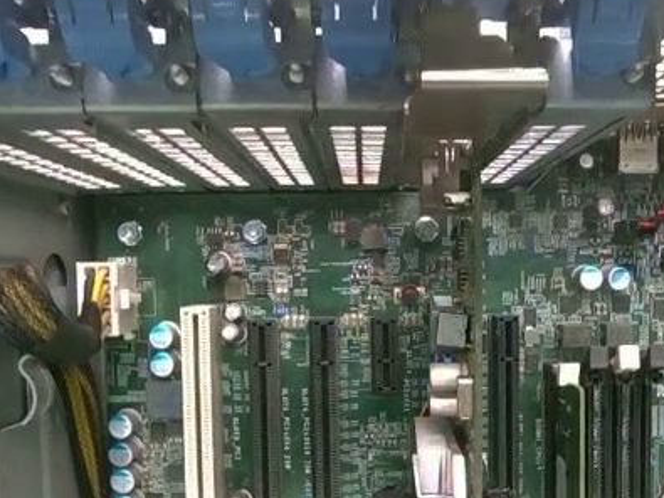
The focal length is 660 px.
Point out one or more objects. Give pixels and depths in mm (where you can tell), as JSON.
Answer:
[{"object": "gpu", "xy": [441, 466]}, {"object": "blue slot latches", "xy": [236, 29], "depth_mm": 109}]

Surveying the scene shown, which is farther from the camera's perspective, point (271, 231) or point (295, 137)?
point (271, 231)

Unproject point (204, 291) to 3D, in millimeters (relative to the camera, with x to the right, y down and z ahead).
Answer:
(-43, 15, 229)

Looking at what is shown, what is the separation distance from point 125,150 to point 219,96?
0.147ft

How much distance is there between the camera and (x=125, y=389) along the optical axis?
0.228 metres

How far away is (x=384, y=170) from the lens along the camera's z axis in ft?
0.620

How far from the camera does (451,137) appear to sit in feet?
0.460

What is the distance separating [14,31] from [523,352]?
0.173m

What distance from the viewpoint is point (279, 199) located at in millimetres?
230

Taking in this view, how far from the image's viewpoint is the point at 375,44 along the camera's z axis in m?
0.111

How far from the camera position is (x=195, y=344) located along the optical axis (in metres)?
0.217

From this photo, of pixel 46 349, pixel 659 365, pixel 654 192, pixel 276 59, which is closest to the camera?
pixel 276 59

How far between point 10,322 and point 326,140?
0.086m

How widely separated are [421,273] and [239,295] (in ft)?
0.203

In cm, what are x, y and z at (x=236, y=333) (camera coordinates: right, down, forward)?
(-3.0, 2.8, 21.6)

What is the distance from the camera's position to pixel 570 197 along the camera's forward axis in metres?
0.224

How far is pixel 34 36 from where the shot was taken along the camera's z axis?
119mm

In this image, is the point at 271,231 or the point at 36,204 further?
the point at 271,231
